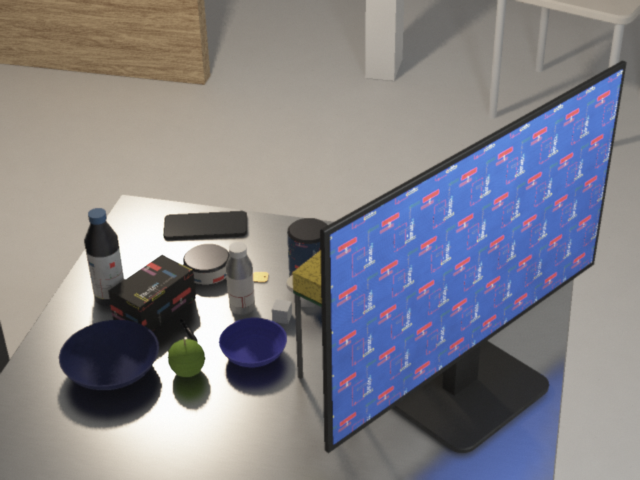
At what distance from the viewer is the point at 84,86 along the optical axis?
3972mm

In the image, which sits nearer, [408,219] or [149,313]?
[408,219]

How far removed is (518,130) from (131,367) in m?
0.74

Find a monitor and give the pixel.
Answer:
(463,272)

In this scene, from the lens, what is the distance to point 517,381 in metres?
1.77

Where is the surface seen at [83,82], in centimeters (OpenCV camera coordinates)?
(-83.7, -55.7, 399.6)

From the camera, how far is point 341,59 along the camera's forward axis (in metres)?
4.10

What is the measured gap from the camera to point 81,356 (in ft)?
6.02

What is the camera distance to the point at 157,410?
5.738 feet

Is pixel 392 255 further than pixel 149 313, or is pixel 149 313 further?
pixel 149 313

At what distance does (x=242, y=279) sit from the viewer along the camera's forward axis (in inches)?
74.25

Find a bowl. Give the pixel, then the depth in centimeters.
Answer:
(109,354), 184.9 centimeters

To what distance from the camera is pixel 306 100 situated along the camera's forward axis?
3.87 metres

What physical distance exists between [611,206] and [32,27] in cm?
209.4

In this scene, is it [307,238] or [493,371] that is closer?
[493,371]

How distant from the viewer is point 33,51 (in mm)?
4051

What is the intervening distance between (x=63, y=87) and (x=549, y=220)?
2.64m

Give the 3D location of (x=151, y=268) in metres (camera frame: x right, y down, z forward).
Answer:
(-0.288, 0.049, 1.932)

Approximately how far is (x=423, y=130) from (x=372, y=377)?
7.344 ft
